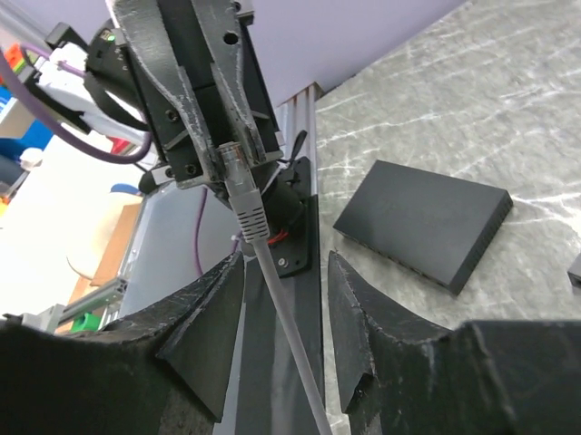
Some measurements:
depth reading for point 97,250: 1294 mm
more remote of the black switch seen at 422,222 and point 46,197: point 46,197
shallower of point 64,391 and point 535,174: point 64,391
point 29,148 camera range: 2185 mm
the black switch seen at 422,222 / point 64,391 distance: 342 mm
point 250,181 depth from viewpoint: 151 mm
